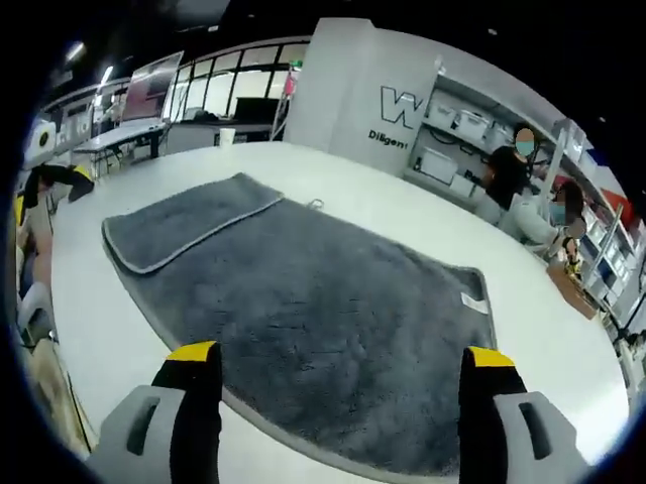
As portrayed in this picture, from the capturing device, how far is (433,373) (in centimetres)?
16.5

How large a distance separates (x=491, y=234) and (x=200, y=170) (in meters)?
1.04

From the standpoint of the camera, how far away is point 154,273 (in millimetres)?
170

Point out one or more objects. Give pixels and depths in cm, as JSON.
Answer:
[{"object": "towel", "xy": [303, 292], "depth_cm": 21.9}]

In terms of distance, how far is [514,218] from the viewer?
1.02 meters

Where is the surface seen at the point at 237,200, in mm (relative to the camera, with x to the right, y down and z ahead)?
(-170, -89, 340)

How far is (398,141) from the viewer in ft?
7.54

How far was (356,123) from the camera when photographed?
2.33m

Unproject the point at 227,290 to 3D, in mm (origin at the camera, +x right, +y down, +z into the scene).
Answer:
(-107, 40, 191)

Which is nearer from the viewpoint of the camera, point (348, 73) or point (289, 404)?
point (289, 404)

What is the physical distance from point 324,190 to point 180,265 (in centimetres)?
39.8

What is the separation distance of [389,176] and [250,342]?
938 millimetres

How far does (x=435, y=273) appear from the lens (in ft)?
1.03

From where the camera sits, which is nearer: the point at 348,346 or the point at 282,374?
the point at 282,374

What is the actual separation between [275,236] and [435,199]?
81.1 cm

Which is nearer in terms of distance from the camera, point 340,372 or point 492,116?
point 340,372

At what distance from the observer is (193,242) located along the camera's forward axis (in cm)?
22.6

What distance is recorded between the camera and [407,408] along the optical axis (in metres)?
0.13
